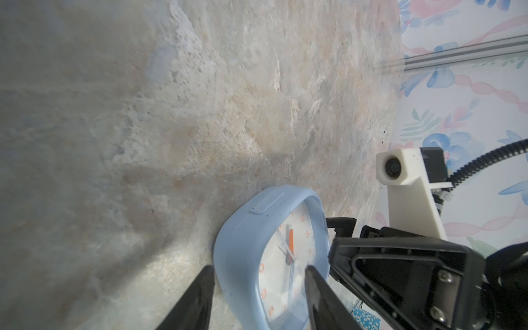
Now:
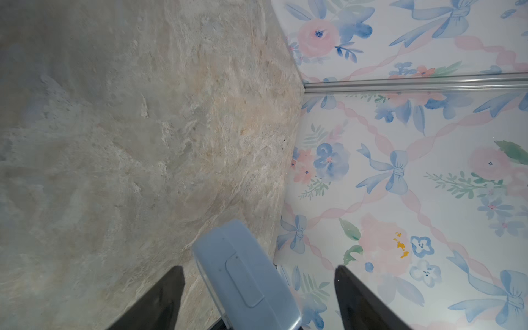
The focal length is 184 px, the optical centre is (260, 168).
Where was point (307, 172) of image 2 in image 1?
hidden
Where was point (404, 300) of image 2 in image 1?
out of view
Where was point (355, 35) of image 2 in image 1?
out of view
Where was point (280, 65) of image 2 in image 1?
[391, 29]
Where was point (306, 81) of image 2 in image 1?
[405, 55]
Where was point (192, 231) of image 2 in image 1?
hidden
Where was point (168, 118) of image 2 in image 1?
[297, 93]
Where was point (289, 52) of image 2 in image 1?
[398, 13]
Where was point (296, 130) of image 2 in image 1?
[393, 118]
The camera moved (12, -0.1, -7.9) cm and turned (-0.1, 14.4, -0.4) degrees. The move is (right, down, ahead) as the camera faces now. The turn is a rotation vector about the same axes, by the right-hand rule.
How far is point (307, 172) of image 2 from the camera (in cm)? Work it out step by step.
Same point in image 1: hidden, so can't triangulate
Estimated depth ≈ 78.9 cm
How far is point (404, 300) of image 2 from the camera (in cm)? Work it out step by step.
Same point in image 1: out of view, so can't triangulate
Estimated depth ≈ 58.0 cm
